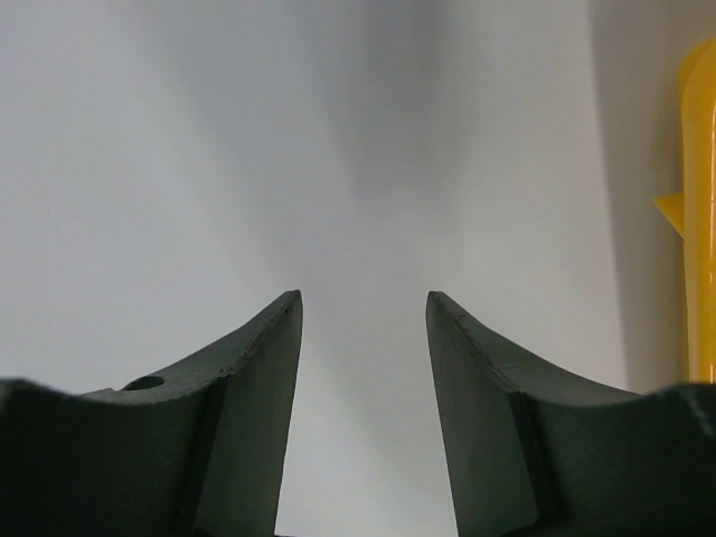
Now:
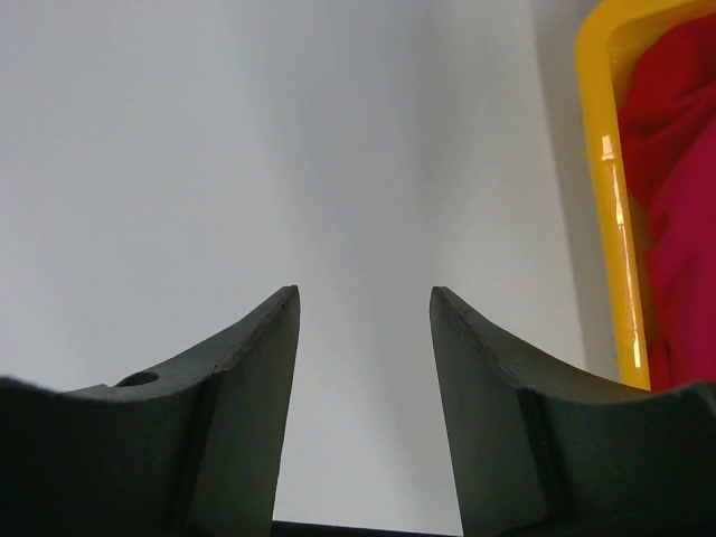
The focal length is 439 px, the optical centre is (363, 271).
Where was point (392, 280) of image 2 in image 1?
[390, 319]
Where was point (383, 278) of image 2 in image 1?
[379, 316]
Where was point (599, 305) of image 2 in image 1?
[653, 345]
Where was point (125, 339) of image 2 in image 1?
[81, 380]
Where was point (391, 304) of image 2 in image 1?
[391, 345]
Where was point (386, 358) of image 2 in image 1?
[390, 398]
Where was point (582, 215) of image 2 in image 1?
[642, 243]
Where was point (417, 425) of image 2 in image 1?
[431, 458]
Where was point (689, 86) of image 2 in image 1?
out of view
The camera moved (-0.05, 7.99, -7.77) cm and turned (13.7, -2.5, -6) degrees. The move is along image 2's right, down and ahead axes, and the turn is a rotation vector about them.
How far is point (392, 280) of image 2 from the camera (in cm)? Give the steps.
Same point in image 1: (390, 319)
Lens distortion: small
Corrected for the turn = (390, 319) rotated by (-13.7, 2.5, 6) degrees = (400, 434)
Disparity in y = 434 − 280 = 154 px
Pixels from centre = 434 − 271 = 163 px
Depth = (focal length × move down − pixels from centre × move ahead) ÷ disparity = (439 × 7.99 − 163 × (-7.77)) ÷ 154 = (3507.61 − (-1266.51)) ÷ 154 = 4774.12 ÷ 154 = 31.0 cm
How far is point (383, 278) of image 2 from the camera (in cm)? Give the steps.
Same point in image 1: (379, 316)
Lens distortion: small
Corrected for the turn = (379, 316) rotated by (-13.7, 2.5, 6) degrees = (389, 430)
Disparity in y = 430 − 278 = 152 px
Pixels from centre = 430 − 271 = 159 px
Depth = (focal length × move down − pixels from centre × move ahead) ÷ disparity = (439 × 7.99 − 159 × (-7.77)) ÷ 152 = (3507.61 − (-1235.43)) ÷ 152 = 4743.04 ÷ 152 = 31.2 cm
